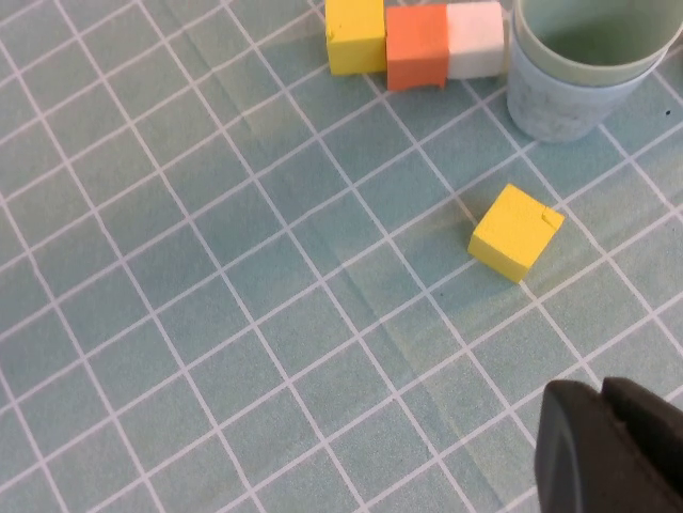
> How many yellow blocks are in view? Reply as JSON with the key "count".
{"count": 2}
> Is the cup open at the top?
Yes, the cup's top is open.
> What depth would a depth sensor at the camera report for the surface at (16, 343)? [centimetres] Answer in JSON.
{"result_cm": 39.8}
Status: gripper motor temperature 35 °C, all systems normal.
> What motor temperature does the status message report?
35 °C
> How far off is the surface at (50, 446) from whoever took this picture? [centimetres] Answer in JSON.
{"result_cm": 37.7}
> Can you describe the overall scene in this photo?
The photo looks down on a grey-green surface marked with a grid of pale lines. A few colored blocks and a pale, open-topped cup sit toward the top and right. Part of a dark gripper shows in the bottom right corner.
